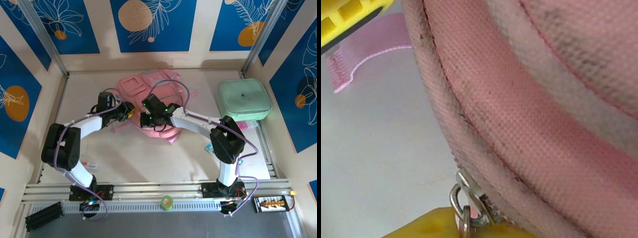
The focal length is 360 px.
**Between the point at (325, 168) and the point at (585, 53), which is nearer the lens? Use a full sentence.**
For the point at (585, 53) versus the point at (325, 168), closer to the camera is the point at (585, 53).

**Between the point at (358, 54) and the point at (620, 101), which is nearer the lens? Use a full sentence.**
For the point at (620, 101) versus the point at (358, 54), closer to the camera is the point at (620, 101).

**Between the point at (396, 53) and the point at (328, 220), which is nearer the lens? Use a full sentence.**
For the point at (328, 220) versus the point at (396, 53), closer to the camera is the point at (396, 53).

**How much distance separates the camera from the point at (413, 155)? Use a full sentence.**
The point at (413, 155) is at a depth of 22.3 cm.

